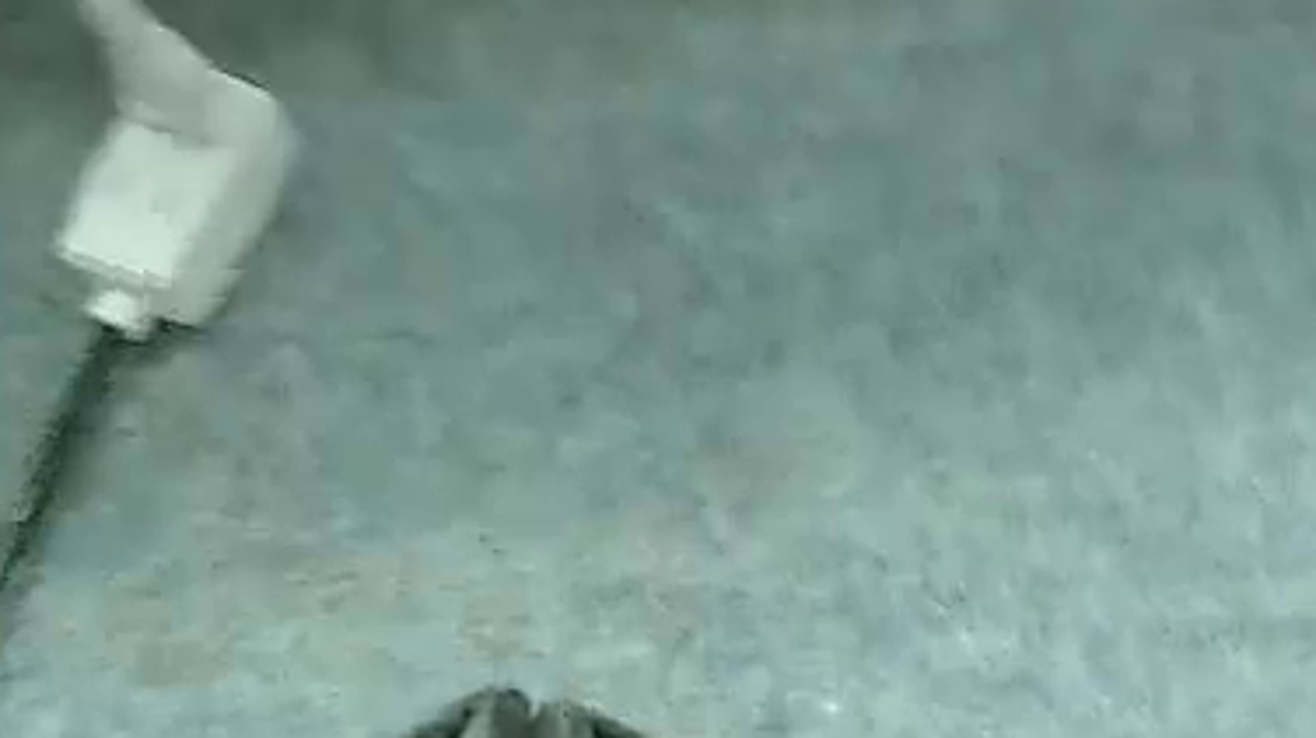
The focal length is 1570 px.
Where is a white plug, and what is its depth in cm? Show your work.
Location: (180, 190)
Endpoints: (98, 153), (291, 158)
Apparent size = sqrt((291 - 98)^2 + (158 - 153)^2) = 193 px
True size ≈ 3.8 cm
Distance = focal length * true size / apparent size = 1570 * 3.8 / 193 = 30.9 cm
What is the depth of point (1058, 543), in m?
0.272
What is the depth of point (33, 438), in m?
0.320
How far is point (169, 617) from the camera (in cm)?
29.7
